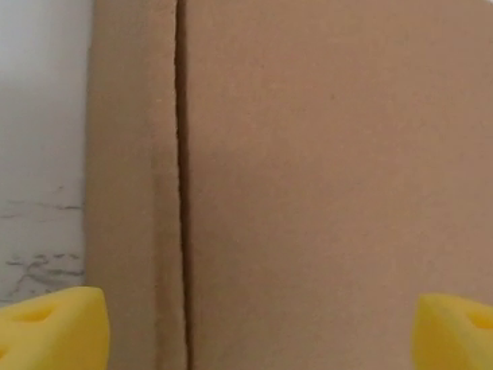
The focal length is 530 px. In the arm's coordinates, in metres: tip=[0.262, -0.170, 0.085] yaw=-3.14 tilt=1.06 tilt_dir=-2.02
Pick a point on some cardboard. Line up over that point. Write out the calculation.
Cardboard: pixel (332, 139)
Going straight down, the gripper lands at: (188, 325)
Offset right in the picture ≈ 0.043 m
Offset up in the picture ≈ 0.056 m
Picture right, in the arm's axes = (cos(yaw), sin(yaw)) = (cos(-3.14), sin(-3.14)) = (-1.000, -0.002)
Picture up, in the arm's axes = (-sin(yaw), cos(yaw)) = (0.002, -1.000)
Move = offset right · picture right + offset up · picture up = 0.043 · (-1.000, -0.002) + 0.056 · (0.002, -1.000) = (-0.043, -0.056) m
Target = tip + move = (0.262, -0.170) + (-0.043, -0.056) = (0.219, -0.226) m
Length of the move = √((-0.043)² + (-0.056)²) = 0.071 m
Lined up already (within 0.02 m)? 0.071 ≥ 0.02, so no
